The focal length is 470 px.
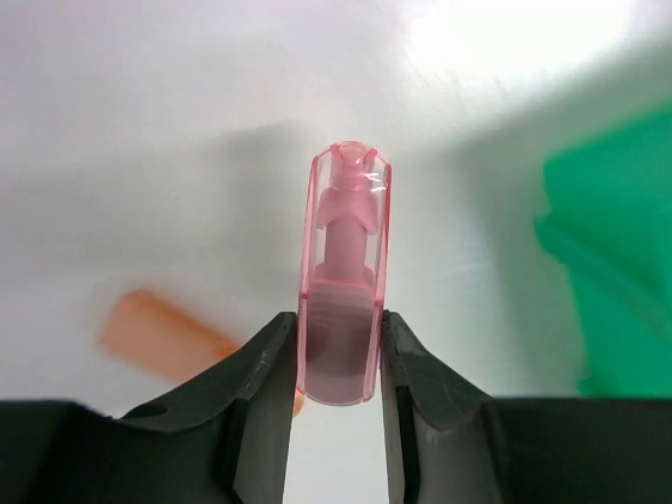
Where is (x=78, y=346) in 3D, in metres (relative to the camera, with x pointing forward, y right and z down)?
(0.190, -0.104, 0.038)

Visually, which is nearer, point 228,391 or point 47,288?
point 228,391

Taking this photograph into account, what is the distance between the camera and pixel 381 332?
0.13 meters

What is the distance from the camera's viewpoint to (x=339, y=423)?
0.22 metres

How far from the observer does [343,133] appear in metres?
0.17

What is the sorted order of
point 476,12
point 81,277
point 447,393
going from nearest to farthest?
point 447,393 < point 476,12 < point 81,277

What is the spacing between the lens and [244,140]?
166mm

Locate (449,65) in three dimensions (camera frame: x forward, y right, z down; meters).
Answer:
(0.162, 0.040, -0.065)

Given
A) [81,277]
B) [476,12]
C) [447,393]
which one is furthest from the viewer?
[81,277]

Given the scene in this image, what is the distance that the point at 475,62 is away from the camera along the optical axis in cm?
16.3

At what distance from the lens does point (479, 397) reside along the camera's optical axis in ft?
0.26

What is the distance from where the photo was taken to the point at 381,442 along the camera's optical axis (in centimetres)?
22.4

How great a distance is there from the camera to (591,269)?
0.17 m

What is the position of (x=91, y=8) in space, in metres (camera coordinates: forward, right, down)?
(0.147, -0.075, -0.074)

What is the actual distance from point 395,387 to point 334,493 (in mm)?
179

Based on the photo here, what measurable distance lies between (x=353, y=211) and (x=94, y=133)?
98 millimetres

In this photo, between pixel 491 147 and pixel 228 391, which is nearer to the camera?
pixel 228 391

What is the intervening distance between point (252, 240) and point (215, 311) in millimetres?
34

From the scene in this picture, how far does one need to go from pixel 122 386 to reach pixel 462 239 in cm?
15.5

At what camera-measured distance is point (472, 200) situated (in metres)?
0.18

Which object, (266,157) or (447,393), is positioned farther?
(266,157)

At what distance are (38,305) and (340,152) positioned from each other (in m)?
0.14

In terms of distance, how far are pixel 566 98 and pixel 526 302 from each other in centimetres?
8.5
